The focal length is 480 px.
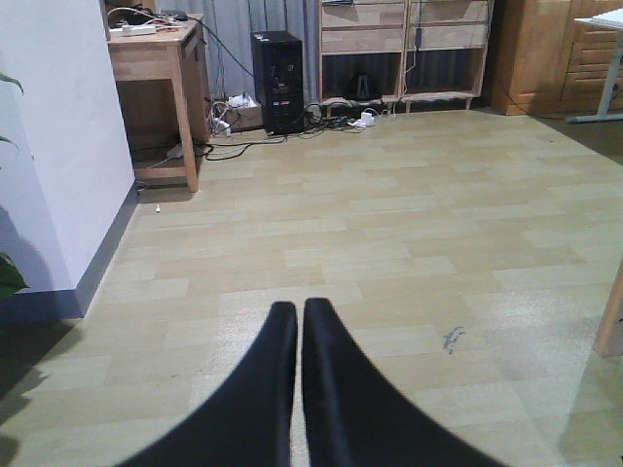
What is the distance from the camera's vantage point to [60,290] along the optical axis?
152.8 cm

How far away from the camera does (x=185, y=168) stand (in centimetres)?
241.3

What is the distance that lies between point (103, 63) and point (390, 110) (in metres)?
2.195

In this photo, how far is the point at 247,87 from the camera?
3707 mm

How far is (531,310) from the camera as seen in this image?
5.055 ft

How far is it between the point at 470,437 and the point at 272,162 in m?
1.937

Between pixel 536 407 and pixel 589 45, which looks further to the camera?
pixel 589 45

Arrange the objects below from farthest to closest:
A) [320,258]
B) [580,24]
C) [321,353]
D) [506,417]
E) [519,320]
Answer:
1. [580,24]
2. [320,258]
3. [519,320]
4. [506,417]
5. [321,353]

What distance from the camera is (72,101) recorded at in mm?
1640

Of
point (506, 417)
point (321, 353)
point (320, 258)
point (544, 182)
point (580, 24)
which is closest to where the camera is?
point (321, 353)

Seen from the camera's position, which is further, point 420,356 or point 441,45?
point 441,45

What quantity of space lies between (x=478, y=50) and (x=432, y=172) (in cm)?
145.2

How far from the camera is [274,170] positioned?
2.701 m

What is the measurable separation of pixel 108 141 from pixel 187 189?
0.577 metres

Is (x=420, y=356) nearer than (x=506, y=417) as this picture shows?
No

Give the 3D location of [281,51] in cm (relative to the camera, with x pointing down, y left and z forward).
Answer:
(-101.5, 12.0, 299.1)

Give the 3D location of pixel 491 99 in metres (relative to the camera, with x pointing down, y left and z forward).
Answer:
(-0.867, -1.436, 3.654)

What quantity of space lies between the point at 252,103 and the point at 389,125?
974 mm

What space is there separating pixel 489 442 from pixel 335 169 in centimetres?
174.3

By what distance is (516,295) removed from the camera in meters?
1.612

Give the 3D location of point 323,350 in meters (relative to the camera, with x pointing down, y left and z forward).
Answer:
(0.026, -0.004, 0.090)

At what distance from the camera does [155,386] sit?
4.319 ft

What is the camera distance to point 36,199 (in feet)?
4.540
